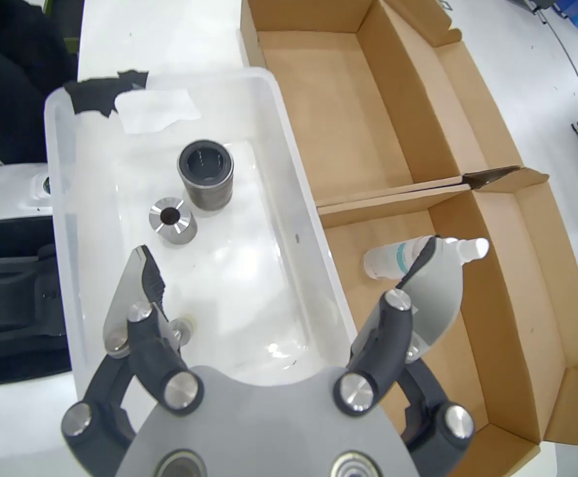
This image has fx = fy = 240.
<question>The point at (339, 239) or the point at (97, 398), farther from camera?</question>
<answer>point at (339, 239)</answer>
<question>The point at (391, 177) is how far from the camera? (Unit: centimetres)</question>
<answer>33.8</answer>
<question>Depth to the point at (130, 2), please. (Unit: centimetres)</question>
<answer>30.3</answer>
